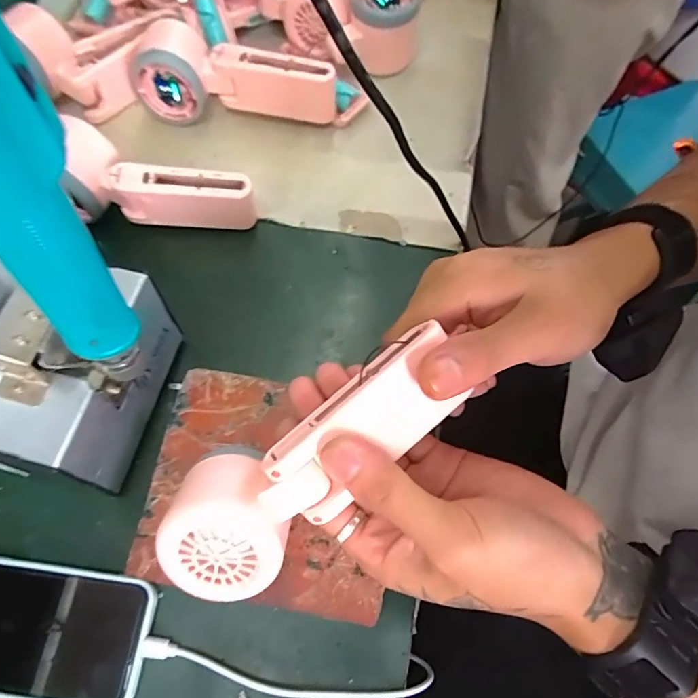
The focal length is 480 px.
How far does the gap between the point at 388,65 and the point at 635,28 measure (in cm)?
32.6

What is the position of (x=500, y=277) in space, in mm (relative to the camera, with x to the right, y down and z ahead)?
(70, -30, 230)

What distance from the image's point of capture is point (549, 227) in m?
0.862

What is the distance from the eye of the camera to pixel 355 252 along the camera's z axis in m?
0.398

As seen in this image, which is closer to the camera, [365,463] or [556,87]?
[365,463]

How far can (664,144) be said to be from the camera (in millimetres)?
926

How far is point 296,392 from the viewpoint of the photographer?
22.7cm

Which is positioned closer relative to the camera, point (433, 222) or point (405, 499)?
point (405, 499)

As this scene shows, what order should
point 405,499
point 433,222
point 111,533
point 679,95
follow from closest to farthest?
point 405,499
point 111,533
point 433,222
point 679,95

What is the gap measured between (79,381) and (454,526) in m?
0.209

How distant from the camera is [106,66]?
42.8cm

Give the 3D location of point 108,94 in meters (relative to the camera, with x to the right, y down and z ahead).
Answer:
(-0.205, -0.211, 0.442)

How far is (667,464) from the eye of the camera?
283 millimetres

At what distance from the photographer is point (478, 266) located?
23.3 cm

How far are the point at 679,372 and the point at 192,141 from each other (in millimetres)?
414

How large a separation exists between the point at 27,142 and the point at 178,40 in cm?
33.7

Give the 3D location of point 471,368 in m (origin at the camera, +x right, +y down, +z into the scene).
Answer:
(0.053, 0.010, 0.210)

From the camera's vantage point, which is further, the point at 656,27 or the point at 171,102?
the point at 656,27

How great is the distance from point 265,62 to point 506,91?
13.53 inches

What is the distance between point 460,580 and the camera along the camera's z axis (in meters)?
0.188

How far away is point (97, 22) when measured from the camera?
0.490 meters

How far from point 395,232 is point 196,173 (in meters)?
0.157

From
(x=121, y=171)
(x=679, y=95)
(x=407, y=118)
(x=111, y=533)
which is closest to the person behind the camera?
(x=111, y=533)
